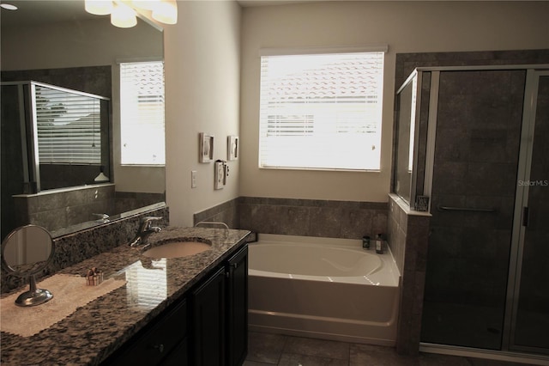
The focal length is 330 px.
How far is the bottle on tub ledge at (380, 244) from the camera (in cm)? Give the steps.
Edge pixels: (380, 233), (380, 254)
Physical span ≈ 19.8 cm
Span in the image = 254 − 233 = 21 px
Distance from the camera = focal length × physical span / span in the image = 330 × 19.8 / 21 = 311.1 cm
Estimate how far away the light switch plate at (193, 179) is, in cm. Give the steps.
Edge pixels: (194, 170), (194, 188)
Physical span ≈ 12.8 cm
Span in the image = 188 − 170 = 18 px
Distance from the camera = focal length × physical span / span in the image = 330 × 12.8 / 18 = 234.7 cm
